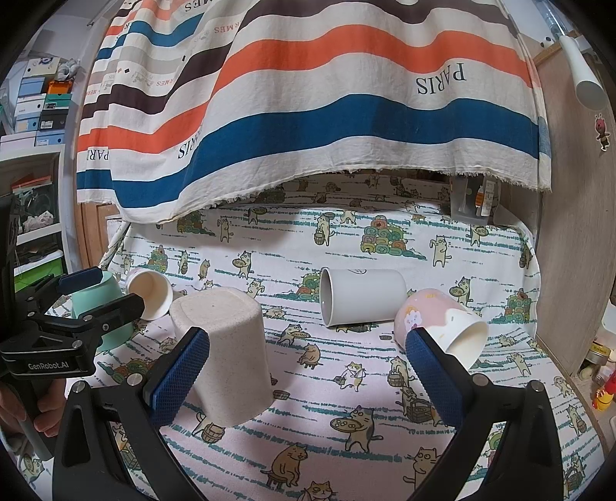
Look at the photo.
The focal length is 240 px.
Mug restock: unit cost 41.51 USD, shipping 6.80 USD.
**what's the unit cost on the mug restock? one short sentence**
The unit cost is 41.51 USD.

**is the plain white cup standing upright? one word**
No

**Give the 3D distance separating the pink-and-white cup at (x=442, y=327) and the speckled beige cup at (x=227, y=350). I need it in meters. Format: JSON**
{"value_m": 0.186}

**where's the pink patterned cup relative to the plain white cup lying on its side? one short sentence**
The pink patterned cup is just to the right of the plain white cup.

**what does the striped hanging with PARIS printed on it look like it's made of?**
Woven fabric

